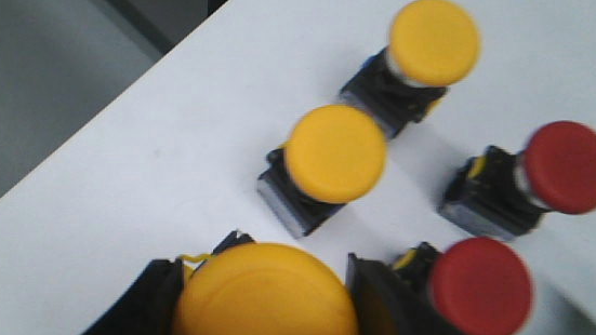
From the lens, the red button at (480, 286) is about 8 in away.
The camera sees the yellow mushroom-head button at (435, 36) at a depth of 8 in.
